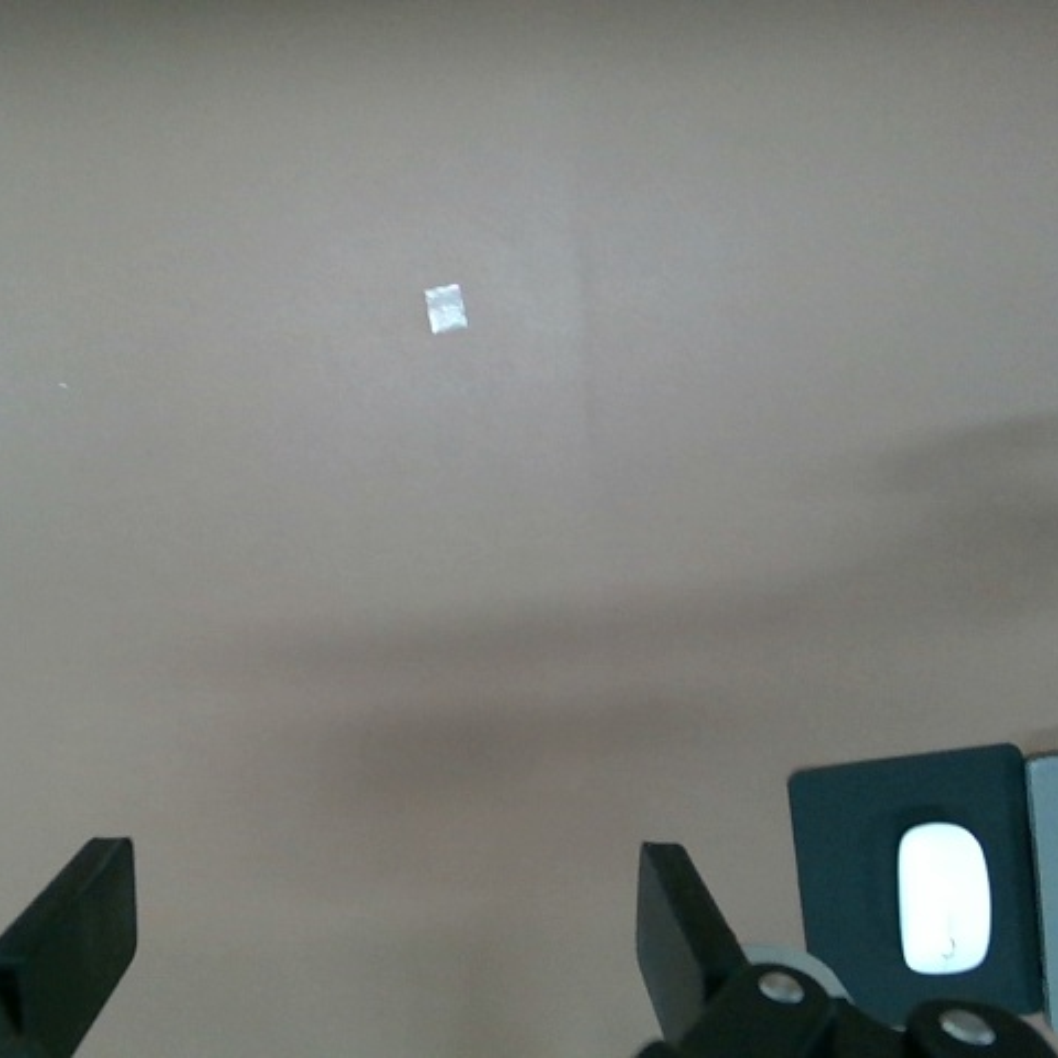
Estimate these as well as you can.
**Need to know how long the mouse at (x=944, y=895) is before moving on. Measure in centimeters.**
11.1 cm

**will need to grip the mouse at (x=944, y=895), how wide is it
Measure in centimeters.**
6.3 cm

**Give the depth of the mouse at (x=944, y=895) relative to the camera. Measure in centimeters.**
60.0 cm

